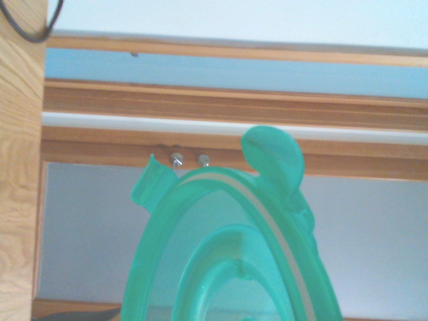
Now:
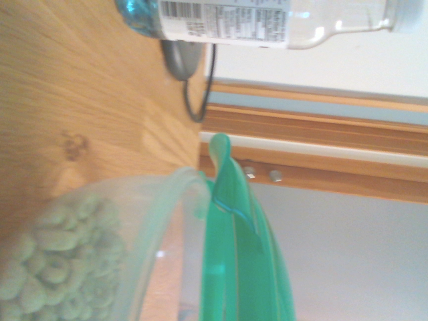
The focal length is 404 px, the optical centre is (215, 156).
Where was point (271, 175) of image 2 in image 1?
[200, 160]
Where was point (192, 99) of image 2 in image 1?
[20, 13]
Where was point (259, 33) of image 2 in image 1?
out of view
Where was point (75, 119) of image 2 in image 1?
out of view
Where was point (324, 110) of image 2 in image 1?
[242, 87]
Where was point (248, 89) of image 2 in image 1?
[139, 46]
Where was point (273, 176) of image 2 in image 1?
[202, 161]
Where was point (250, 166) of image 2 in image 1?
[177, 152]
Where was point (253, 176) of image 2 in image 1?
[181, 163]
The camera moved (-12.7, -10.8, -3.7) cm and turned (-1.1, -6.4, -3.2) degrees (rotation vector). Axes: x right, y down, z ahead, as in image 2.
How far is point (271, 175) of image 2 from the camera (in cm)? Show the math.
In image 1: (200, 160)
Lens distortion: small
With the camera's turn undone = (200, 160) rotated by (1.1, 6.4, 3.2) degrees = (245, 153)
Disparity in x = 245 − 271 = -26 px
Pixels from centre = 245 − 215 = 30 px
Depth = (focal length × move right − pixels from centre × move ahead) ÷ disparity = (404 × (-12.7) − 30 × (-3.7)) ÷ (-26) = (-5130.8 − (-111)) ÷ (-26) = -5019.8 ÷ (-26) = 193.1 cm
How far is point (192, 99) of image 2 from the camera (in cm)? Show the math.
In image 1: (20, 13)
Lens distortion: small
With the camera's turn undone = (20, 13) rotated by (1.1, 6.4, 3.2) degrees = (80, 2)
Disparity in x = 80 − 192 = -112 px
Pixels from centre = 80 − 215 = -135 px
Depth = (focal length × move right − pixels from centre × move ahead) ÷ disparity = (404 × (-12.7) − (-135) × (-3.7)) ÷ (-112) = (-5130.8 − 499.5) ÷ (-112) = -5630.3 ÷ (-112) = 50.3 cm
